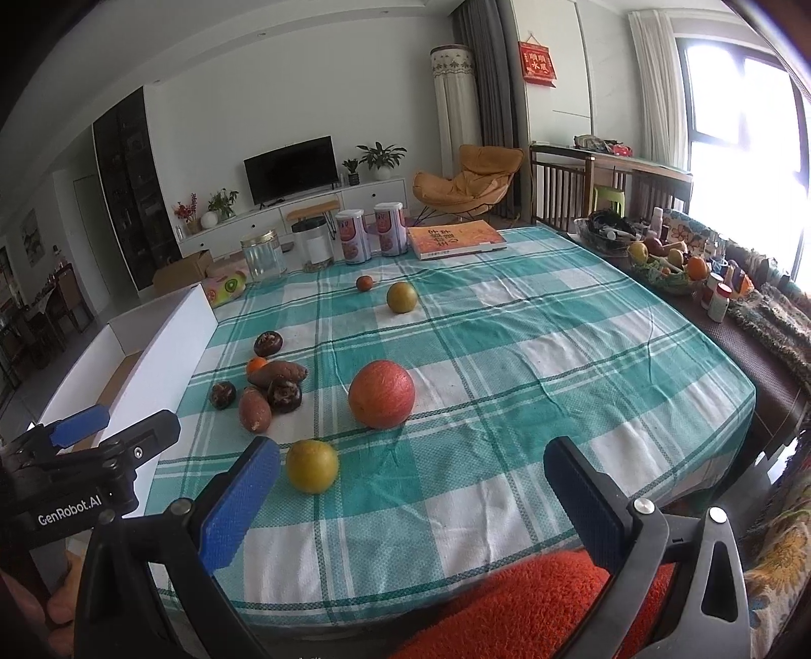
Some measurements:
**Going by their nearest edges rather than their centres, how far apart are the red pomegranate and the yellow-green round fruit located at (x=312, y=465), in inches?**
1.7 inches

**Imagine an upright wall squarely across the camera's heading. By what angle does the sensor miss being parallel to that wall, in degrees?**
35 deg

